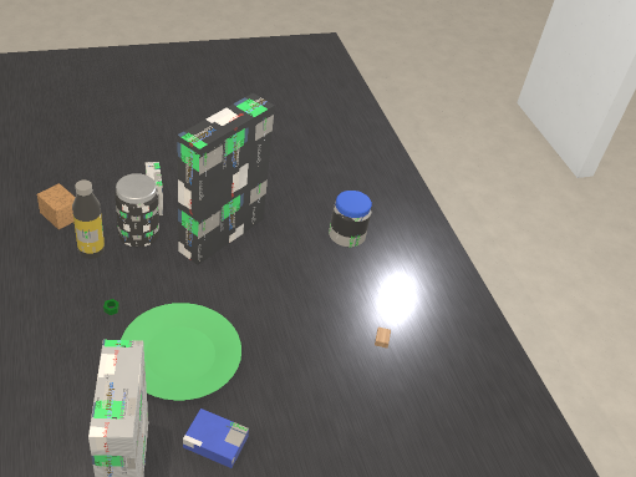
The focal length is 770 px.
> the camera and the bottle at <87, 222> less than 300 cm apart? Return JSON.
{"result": true}
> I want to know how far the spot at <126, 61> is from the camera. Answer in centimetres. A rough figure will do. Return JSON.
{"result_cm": 200}
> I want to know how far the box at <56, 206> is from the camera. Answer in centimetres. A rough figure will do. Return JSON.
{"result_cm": 150}
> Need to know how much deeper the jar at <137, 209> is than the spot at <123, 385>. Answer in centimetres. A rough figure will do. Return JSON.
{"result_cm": 42}
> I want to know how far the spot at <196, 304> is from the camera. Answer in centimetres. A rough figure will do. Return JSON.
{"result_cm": 141}
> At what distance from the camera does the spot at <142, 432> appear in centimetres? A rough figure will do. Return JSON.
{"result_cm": 112}
